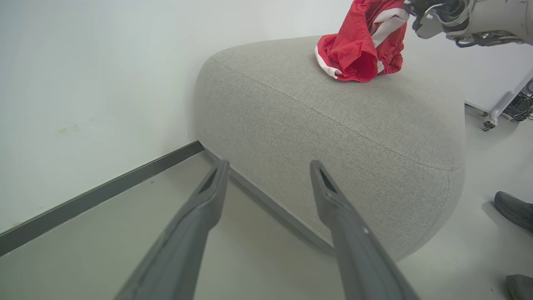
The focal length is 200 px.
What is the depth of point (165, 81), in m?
0.461
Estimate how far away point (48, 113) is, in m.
0.327
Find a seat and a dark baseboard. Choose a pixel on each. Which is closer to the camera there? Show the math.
Seat: pixel (333, 137), depth ~ 31.0 cm
Dark baseboard: pixel (100, 200), depth ~ 48.2 cm
Comparison: 31.0 < 48.2
Closer to the camera: seat
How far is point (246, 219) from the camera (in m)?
0.517
